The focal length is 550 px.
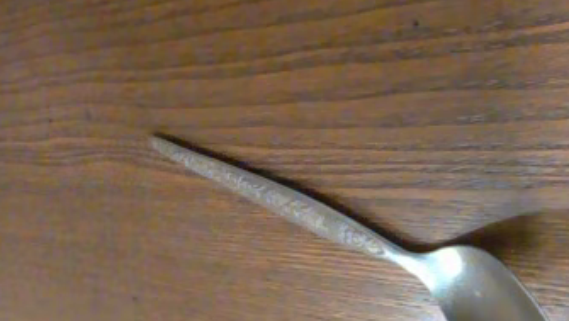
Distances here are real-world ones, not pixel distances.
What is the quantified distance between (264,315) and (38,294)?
0.518 feet

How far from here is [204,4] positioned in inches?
5.59

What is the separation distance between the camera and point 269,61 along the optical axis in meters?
0.136

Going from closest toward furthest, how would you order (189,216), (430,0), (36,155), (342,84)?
(430,0) < (342,84) < (189,216) < (36,155)

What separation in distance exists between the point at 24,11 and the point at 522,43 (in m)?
0.162

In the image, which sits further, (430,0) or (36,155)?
(36,155)

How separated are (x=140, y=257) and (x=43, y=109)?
6.3 cm

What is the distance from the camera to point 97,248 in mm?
231

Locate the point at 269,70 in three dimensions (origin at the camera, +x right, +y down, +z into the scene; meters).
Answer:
(-0.003, -0.022, 0.137)

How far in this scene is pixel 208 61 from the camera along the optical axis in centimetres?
14.9

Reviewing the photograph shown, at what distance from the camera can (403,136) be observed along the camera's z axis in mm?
119

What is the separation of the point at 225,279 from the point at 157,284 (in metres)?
0.041

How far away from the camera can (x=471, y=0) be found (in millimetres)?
98

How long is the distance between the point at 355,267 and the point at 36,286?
200 millimetres

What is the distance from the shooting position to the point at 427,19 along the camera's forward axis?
105 millimetres

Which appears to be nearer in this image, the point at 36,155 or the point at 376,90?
the point at 376,90

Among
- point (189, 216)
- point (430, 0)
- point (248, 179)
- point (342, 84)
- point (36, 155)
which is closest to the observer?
point (430, 0)

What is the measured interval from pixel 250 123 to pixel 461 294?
69mm

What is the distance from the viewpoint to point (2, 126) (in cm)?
23.8

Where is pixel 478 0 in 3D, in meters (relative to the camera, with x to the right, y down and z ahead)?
(0.036, -0.029, 0.097)

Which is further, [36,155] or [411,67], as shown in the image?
[36,155]

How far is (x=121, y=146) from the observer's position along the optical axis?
191 millimetres

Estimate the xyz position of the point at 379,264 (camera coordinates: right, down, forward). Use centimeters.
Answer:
(2.5, 2.6, 13.9)
